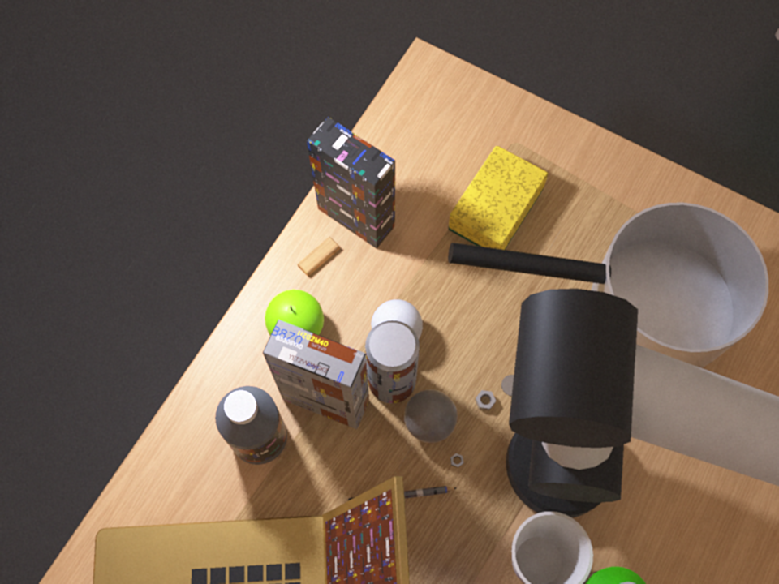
From where this photo was taken, how far away is the cup at (552, 550)? Use mm. Roughly is fine.
957 millimetres.
how much farther is the surface at (744, 308) compared to the box at (318, 373)
Use mm. Roughly is fine.
169 millimetres.
What distance separates the surface at (367, 191) from the camera? Use mm. Roughly is fine.
959 millimetres.
What's the camera depth reading for the block at (318, 256)? Use mm. Roughly is fine.
1070 millimetres.
Is the pot at (664, 276) nearer than 2100 millimetres to the camera or not?
Yes.
Are the camera and the surface at (300, 180) separated by more than 800 millimetres?
Yes.
Which one is more in the foreground, the surface at (576, 359) or the surface at (303, 100)?
The surface at (576, 359).
I'd like the distance from the camera to the surface at (250, 237). Use mm. Roughly is fine.
1847 millimetres.
